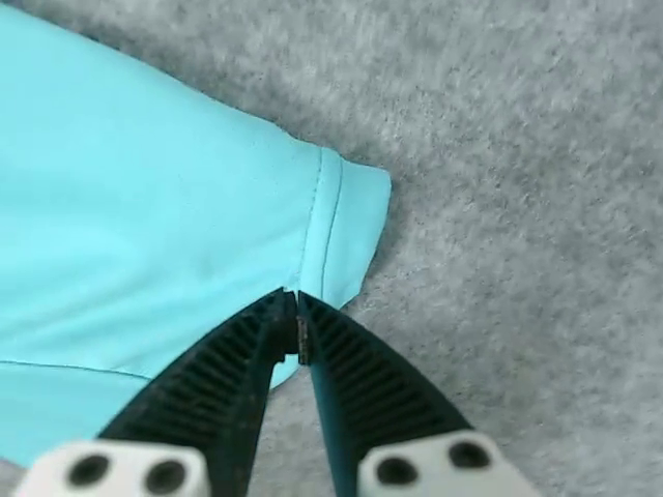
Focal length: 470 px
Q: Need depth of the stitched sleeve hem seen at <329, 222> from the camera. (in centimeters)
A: 16.6
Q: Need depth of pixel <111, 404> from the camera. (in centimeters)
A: 19.9
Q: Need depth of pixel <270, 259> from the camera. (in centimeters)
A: 17.3
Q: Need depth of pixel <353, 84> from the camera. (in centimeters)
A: 15.4
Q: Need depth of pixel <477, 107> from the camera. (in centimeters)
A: 15.7
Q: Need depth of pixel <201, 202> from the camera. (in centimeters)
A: 16.5
